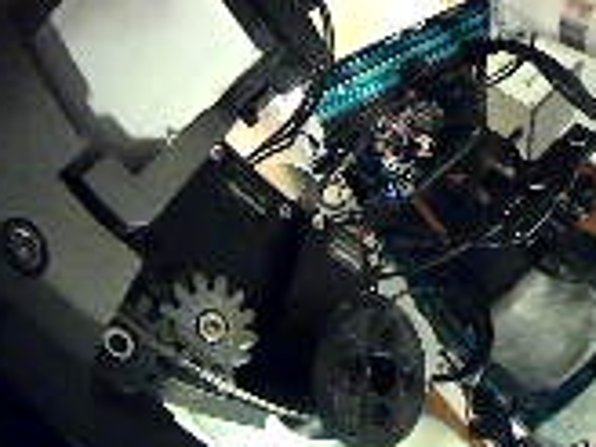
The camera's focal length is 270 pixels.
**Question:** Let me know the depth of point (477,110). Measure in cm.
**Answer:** 45.2 centimetres

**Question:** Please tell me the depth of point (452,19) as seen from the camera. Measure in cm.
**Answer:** 27.0 centimetres

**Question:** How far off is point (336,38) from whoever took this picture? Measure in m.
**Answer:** 0.233 metres

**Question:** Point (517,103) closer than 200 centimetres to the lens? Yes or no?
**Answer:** yes

